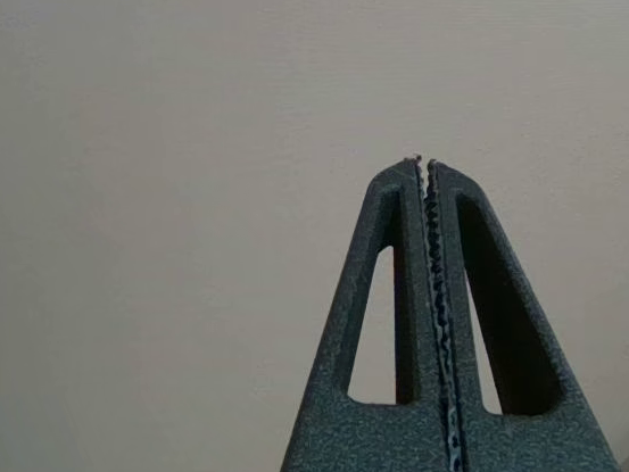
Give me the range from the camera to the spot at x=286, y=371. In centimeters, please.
72.6
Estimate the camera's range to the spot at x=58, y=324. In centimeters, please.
68.7
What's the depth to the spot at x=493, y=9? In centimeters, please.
49.9
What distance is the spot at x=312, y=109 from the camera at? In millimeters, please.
550
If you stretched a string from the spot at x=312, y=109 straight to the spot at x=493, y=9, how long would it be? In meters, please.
0.149
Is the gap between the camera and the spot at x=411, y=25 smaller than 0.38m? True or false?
false
